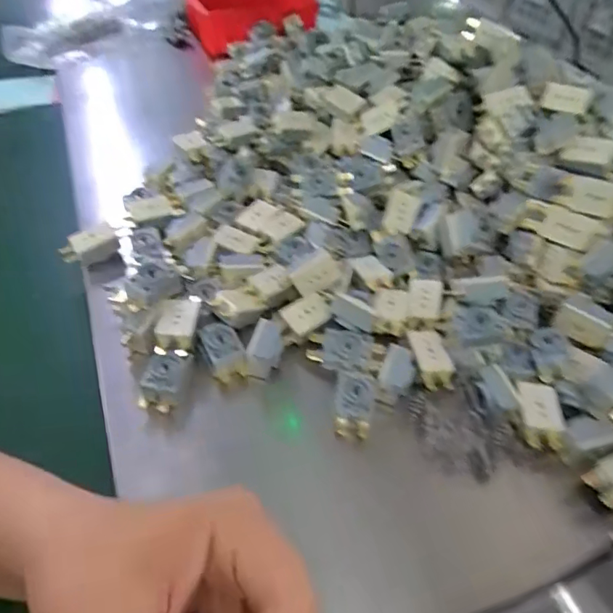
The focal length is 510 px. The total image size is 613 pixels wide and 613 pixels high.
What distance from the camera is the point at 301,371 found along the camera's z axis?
39.6 centimetres

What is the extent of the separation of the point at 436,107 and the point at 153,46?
55.0cm

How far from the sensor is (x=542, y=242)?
16.71 inches

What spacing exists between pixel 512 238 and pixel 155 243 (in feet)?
1.033

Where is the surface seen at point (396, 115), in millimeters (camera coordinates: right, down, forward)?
(95, -201, 538)

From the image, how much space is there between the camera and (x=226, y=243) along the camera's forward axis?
0.465 m

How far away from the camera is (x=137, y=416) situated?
1.189 feet

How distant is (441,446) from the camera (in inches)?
13.96

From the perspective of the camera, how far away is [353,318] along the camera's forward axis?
0.399m

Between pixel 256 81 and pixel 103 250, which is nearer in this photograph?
pixel 103 250

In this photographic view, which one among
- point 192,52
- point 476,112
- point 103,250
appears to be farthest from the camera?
point 192,52

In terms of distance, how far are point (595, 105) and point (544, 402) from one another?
28.9 centimetres

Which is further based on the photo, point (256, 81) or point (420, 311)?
point (256, 81)

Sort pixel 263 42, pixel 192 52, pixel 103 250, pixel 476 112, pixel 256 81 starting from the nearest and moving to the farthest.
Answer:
1. pixel 103 250
2. pixel 476 112
3. pixel 256 81
4. pixel 263 42
5. pixel 192 52

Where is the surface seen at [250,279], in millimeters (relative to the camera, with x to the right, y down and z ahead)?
(-47, -22, 428)

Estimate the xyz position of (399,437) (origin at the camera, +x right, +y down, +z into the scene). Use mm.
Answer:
(69, 97, 379)

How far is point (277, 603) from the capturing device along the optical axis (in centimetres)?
16.6

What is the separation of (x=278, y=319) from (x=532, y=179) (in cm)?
25.1

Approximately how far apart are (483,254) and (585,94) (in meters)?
0.195

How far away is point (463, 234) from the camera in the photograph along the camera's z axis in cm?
45.1

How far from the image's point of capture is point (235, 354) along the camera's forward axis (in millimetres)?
383

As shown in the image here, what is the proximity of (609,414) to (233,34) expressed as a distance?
799 millimetres

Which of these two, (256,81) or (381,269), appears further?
(256,81)
